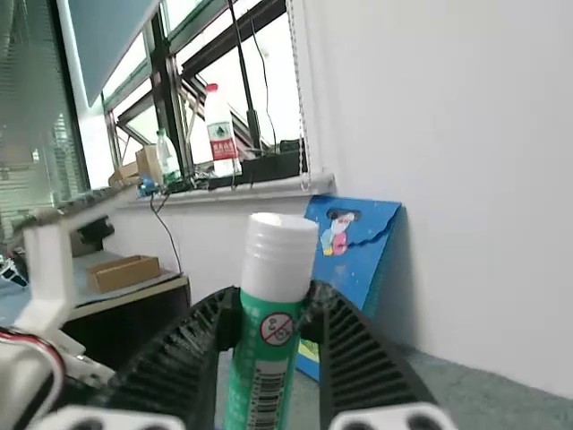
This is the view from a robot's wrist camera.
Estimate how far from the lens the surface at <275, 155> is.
Approx. 32.4 inches
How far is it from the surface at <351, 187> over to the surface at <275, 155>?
Approx. 9.2 inches
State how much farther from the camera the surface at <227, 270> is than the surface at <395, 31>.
Approx. 20.3 inches
